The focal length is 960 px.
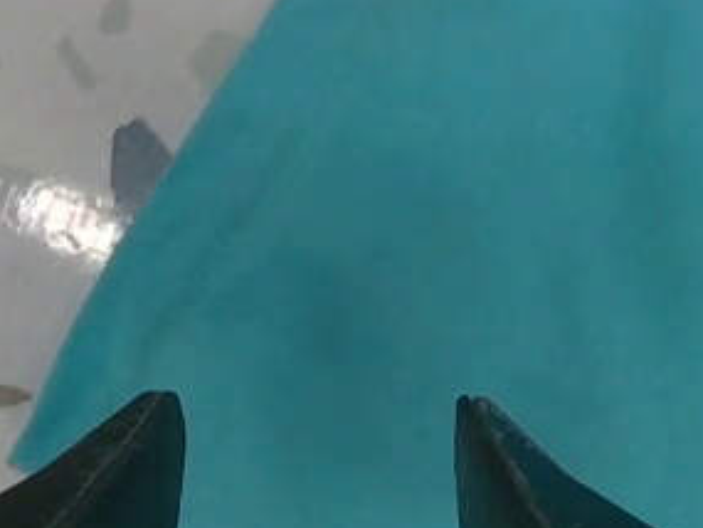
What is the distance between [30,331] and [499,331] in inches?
3.81

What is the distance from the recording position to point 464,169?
18.8 cm

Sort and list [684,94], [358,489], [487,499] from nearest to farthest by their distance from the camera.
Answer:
[487,499] → [684,94] → [358,489]

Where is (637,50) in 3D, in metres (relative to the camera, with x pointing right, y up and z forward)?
(0.054, 0.040, 0.181)

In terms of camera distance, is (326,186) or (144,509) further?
(326,186)

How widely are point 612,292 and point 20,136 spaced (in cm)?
12.2

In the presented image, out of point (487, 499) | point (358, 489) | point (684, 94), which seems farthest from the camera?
point (358, 489)

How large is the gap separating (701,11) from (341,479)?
4.64 inches

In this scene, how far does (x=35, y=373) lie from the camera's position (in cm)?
20.3

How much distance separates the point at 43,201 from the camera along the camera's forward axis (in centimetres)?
19.5

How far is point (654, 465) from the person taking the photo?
0.649ft

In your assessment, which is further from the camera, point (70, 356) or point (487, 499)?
point (70, 356)

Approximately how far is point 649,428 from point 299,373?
2.86 inches

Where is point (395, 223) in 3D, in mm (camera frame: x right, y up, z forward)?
(9, 8, 191)

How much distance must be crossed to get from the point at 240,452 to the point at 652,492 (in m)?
0.09

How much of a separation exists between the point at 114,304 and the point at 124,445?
0.279ft

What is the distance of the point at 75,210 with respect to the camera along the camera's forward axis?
19.5cm

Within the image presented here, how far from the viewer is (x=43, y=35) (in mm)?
188

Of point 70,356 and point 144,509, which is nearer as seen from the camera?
point 144,509

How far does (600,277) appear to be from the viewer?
0.19m

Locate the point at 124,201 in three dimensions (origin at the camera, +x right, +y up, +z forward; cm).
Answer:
(-4.6, 1.3, 19.4)

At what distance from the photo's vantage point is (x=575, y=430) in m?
0.20

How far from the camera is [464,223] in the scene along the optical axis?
190 millimetres
